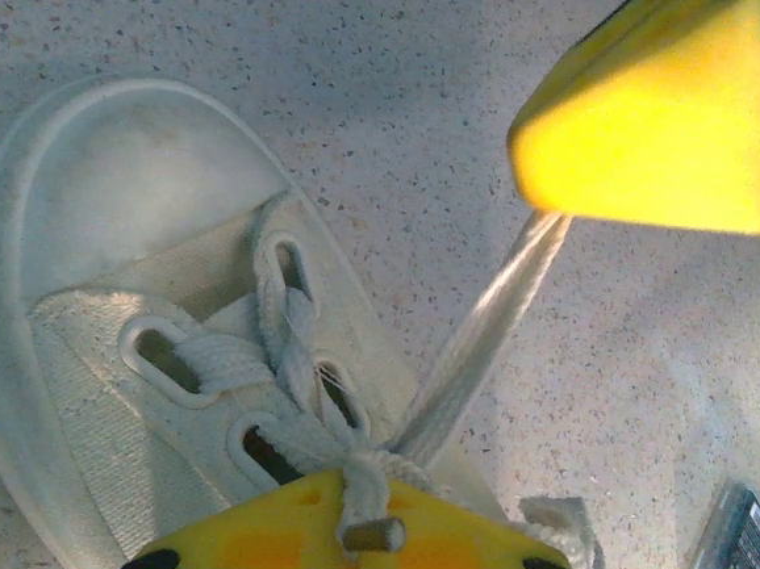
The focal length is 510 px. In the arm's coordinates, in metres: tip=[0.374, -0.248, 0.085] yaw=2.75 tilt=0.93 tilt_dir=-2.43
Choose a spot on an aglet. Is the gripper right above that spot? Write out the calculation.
Aglet: pixel (379, 531)
Spot straight below the gripper: (224, 495)
Gap right in the picture ≈ -0.013 m (measured in the arm's xy plane; from this camera angle, the point appears right of the landing spot)
Gap up in the picture ≈ -0.003 m
Picture right, in the arm's axes = (cos(yaw), sin(yaw)) = (cos(2.75), sin(2.75)) = (-0.924, 0.382)
Picture up, in the arm's axes = (-sin(yaw), cos(yaw)) = (-0.382, -0.924)
Move = gap right × picture right + gap up × picture up = -0.013 × (-0.924, 0.382) + (-0.003) × (-0.382, -0.924) = (0.013, -0.002) m
Goal = tip + move = (0.374, -0.248) + (0.013, -0.002) = (0.387, -0.250) m
Length of the move = √(0.013² + (-0.002)²) = 0.013 m
Lined up (within 0.02 m)? 0.013 < 0.02, so yes
